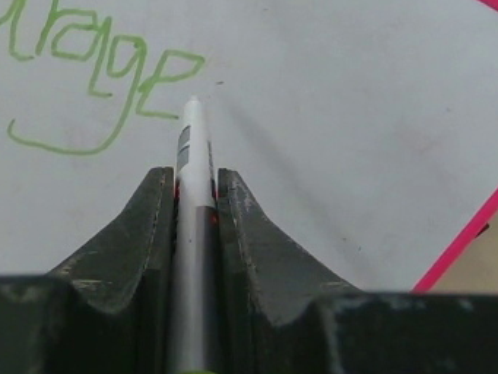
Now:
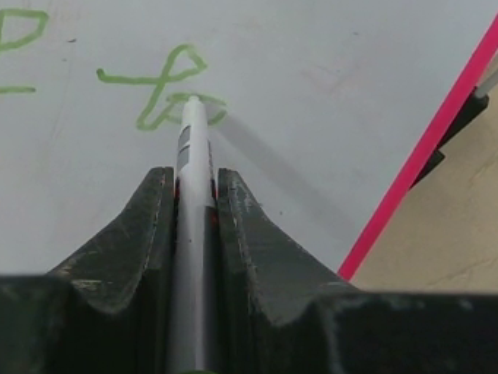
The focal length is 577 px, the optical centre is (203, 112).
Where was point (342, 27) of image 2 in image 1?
[439, 103]
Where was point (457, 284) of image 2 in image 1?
hidden
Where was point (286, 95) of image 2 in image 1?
[385, 151]
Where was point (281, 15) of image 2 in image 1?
[392, 87]
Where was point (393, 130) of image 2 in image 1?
[466, 191]
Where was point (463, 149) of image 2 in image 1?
out of view
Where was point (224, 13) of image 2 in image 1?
[347, 79]
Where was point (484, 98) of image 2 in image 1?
out of view
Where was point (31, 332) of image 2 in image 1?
on the gripper
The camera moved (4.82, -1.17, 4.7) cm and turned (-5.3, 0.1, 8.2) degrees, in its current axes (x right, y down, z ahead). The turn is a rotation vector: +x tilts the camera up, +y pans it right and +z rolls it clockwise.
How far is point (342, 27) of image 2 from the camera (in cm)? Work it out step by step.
In image 1: (439, 103)
Lens distortion: small
Without the rotation = (439, 103) rotated by (5.3, -0.1, -8.2) degrees = (432, 16)
Shift in x = 432 − 342 = 90 px
Pixels from centre = 432 − 203 = 229 px
Depth = (focal length × move right − pixels from centre × move ahead) ÷ shift = (577 × 4.82 − 229 × 4.7) ÷ 90 = (2781.14 − 1076.3) ÷ 90 = 1704.84 ÷ 90 = 18.9 cm
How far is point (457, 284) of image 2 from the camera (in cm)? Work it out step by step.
In image 1: hidden, so can't triangulate
Depth ≈ 30.1 cm
